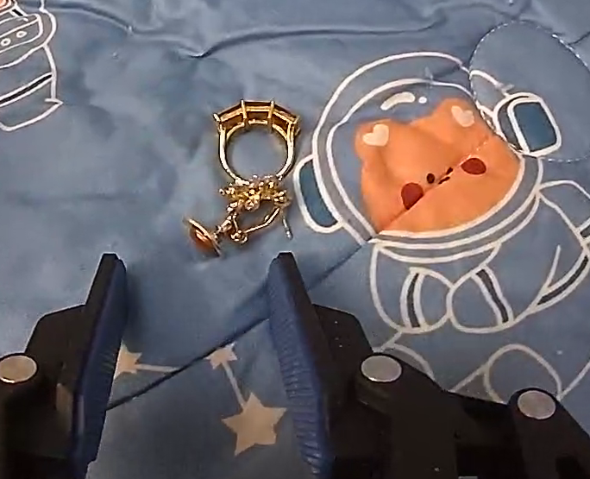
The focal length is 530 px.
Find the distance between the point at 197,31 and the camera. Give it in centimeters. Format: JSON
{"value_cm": 16.2}

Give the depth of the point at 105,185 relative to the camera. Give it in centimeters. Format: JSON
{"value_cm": 13.8}

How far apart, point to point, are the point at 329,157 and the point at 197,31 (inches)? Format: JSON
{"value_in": 2.5}

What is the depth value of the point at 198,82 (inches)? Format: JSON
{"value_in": 6.0}

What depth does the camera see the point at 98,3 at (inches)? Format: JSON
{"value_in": 6.6}

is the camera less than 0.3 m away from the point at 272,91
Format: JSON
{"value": true}

